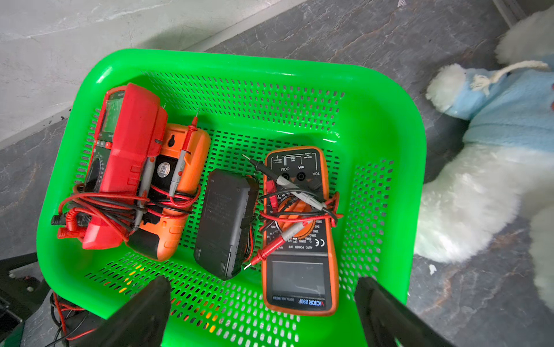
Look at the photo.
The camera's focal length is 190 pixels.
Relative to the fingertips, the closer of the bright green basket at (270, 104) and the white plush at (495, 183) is the bright green basket.
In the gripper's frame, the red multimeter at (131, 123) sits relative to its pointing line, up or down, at 0.040 m up.
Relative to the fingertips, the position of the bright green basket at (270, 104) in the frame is higher.
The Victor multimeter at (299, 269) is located 0.124 m from the end effector's fingertips.
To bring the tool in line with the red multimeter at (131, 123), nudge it left.
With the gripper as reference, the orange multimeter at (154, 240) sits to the left.
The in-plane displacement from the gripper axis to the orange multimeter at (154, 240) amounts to 0.141 m left and 0.088 m down.
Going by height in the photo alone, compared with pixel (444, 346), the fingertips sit higher.
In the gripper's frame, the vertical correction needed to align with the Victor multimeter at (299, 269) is 0.089 m down.
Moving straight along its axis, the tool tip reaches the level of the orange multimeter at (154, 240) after 0.117 m.
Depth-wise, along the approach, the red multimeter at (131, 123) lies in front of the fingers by 0.146 m.
